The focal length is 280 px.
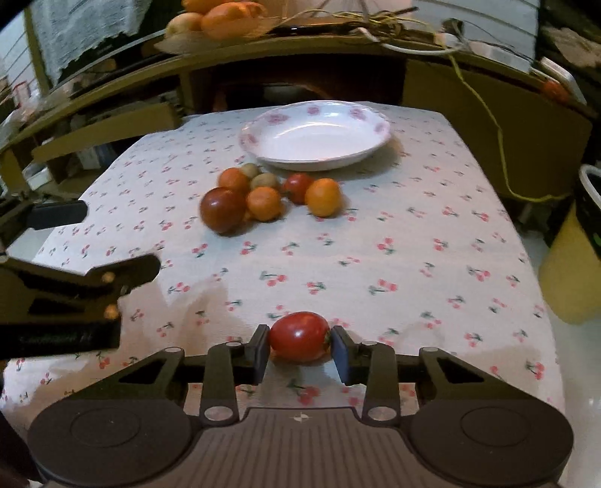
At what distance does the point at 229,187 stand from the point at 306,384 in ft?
0.608

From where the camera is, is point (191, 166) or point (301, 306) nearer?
point (301, 306)

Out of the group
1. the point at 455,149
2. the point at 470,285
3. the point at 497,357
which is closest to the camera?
the point at 497,357

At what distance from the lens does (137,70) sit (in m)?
0.483

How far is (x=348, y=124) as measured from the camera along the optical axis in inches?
13.25

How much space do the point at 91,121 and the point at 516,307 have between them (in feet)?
2.783

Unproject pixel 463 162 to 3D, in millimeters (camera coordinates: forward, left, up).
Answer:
(282, -196, 125)

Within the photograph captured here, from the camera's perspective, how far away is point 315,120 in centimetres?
35.1

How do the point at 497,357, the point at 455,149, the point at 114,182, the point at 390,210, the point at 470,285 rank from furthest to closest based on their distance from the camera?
the point at 114,182, the point at 455,149, the point at 390,210, the point at 470,285, the point at 497,357

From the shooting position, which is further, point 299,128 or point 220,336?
point 299,128

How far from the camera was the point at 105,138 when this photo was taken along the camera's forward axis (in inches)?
18.64

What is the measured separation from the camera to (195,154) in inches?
13.88

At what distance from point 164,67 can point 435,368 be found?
0.550 meters

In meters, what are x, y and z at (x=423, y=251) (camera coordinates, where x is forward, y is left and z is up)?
(0.203, -0.094, 0.010)

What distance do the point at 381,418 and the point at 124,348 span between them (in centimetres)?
19.5

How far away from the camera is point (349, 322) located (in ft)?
0.570

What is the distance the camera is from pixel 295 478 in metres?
0.038

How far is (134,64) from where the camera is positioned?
0.494 metres

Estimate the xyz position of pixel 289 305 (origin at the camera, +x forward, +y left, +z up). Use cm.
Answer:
(18.7, 0.9, -2.7)

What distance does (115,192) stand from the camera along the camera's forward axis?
318 mm

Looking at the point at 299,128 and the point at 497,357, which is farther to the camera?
the point at 299,128

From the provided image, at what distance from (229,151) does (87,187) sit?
0.625 meters

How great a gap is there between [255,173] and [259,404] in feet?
0.717
